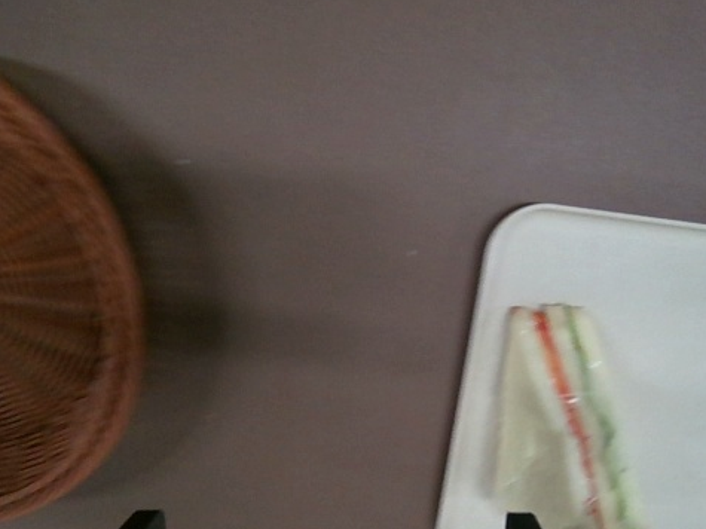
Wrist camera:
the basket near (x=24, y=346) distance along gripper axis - 0.207 m.
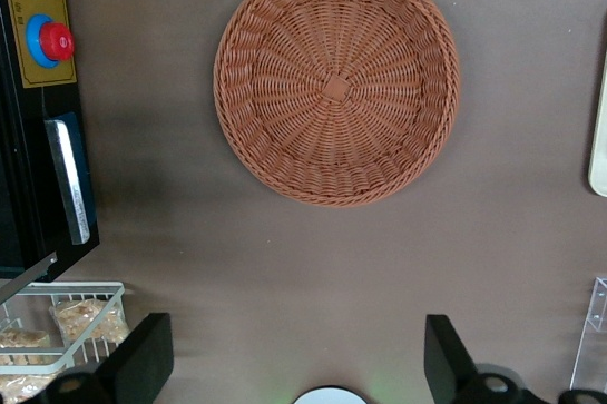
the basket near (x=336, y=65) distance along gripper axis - 0.405 m.
